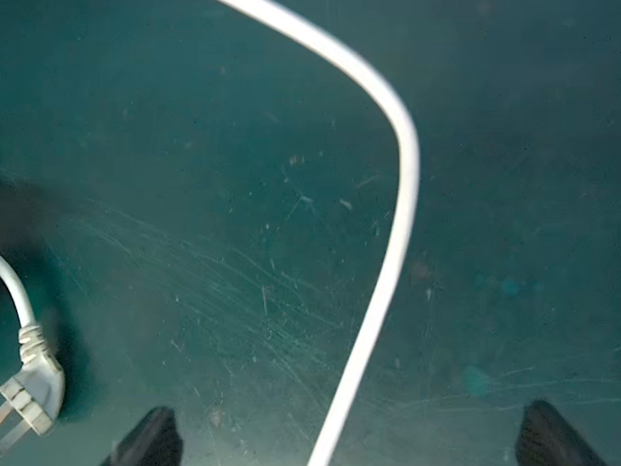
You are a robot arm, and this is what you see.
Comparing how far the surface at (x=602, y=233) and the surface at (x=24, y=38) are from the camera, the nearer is the surface at (x=602, y=233).
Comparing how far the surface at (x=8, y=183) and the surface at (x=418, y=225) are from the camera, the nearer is the surface at (x=418, y=225).
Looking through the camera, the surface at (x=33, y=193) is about 13.8 inches away.
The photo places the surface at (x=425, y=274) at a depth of 10.2 inches.
